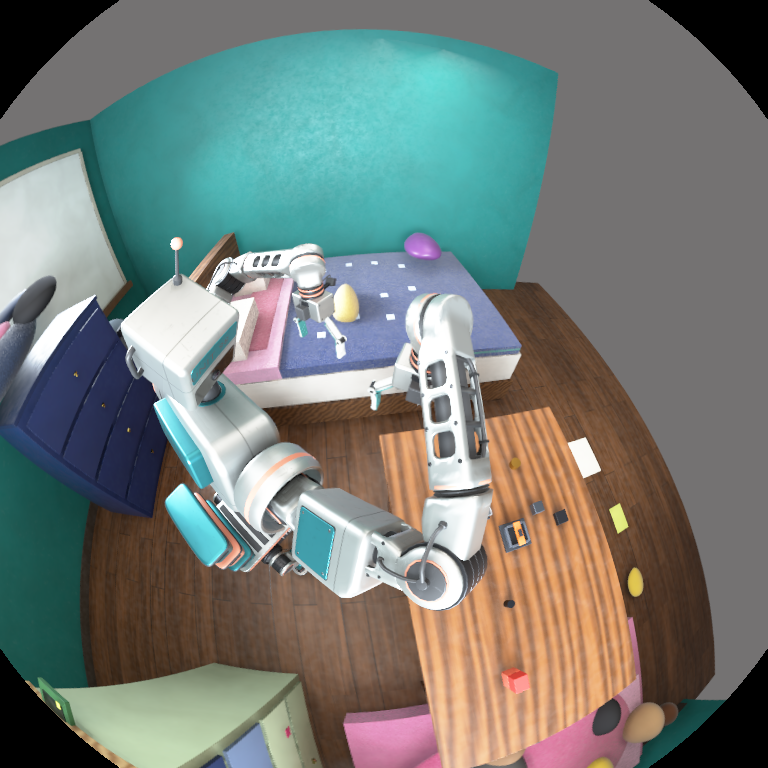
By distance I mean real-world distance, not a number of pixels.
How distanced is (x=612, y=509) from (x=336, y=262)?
2.971m

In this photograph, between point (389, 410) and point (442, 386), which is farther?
point (389, 410)

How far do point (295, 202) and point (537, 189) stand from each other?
7.874 ft

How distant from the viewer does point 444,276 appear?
7.022 feet

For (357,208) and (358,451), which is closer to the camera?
(358,451)

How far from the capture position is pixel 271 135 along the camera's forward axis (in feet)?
4.942

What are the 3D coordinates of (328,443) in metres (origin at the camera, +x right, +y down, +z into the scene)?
(-0.365, 0.391, 1.795)

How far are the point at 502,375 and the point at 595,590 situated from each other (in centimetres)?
146.1

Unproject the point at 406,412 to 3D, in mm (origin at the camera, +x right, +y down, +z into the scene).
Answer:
(158, 200, 1958)

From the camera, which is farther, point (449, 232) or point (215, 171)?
point (449, 232)

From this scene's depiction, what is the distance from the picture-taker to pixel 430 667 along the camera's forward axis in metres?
0.462

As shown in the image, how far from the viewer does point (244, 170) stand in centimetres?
168.3

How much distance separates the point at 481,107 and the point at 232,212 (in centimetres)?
240.8

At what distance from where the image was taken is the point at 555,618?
51.0cm

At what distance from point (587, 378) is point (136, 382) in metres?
3.727

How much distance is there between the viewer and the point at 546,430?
0.939 metres

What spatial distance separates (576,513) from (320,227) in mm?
2725

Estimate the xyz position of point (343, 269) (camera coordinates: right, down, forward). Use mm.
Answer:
(-339, -958, 2203)

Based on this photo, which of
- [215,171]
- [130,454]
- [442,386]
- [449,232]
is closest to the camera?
[442,386]

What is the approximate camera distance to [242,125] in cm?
136.3

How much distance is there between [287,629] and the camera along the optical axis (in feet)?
3.380

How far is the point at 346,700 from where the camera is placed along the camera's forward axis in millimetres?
766

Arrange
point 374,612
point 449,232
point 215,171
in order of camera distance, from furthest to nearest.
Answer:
point 449,232 → point 215,171 → point 374,612
